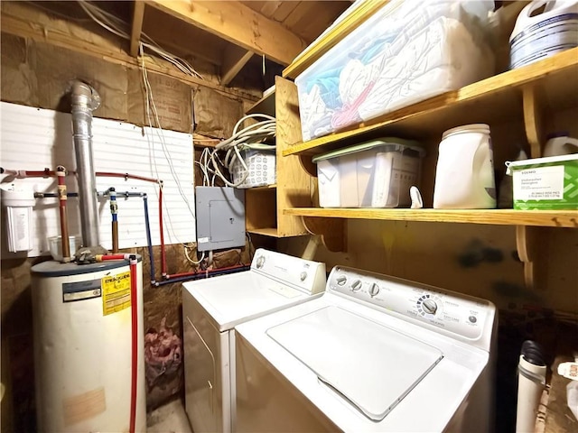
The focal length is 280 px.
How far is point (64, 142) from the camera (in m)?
1.302
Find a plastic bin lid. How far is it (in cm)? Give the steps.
Pixel: (373, 144)
Edges: (312, 160), (418, 143)
Size in the image = √((418 - 312)² + (160 - 143)²) = 107 px
Actual size ≈ 36.6 cm
Distance = focal length × actual size / size in the image = 280 × 36.6 / 107 = 95.8 cm
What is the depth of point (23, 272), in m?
1.234
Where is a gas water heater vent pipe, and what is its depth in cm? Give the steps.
Pixel: (85, 158)
Edges: (81, 82), (90, 246)
Size in the image = √((90 - 81)² + (246 - 82)²) = 164 px
Actual size ≈ 72.2 cm
Distance = focal length × actual size / size in the image = 280 × 72.2 / 164 = 123.3 cm
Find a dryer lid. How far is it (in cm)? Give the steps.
Pixel: (358, 356)
Edges: (272, 327), (420, 380)
Size in the image = √((420 - 272)² + (380 - 327)²) = 157 px
Actual size ≈ 45.9 cm
Distance = focal length × actual size / size in the image = 280 × 45.9 / 157 = 81.9 cm
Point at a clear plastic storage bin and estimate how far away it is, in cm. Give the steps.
Pixel: (369, 174)
Edges: (318, 184), (421, 163)
Size in the image = √((421 - 318)² + (184 - 163)²) = 105 px
Actual size ≈ 37.7 cm
Distance = focal length × actual size / size in the image = 280 × 37.7 / 105 = 100.5 cm
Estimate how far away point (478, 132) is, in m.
0.762
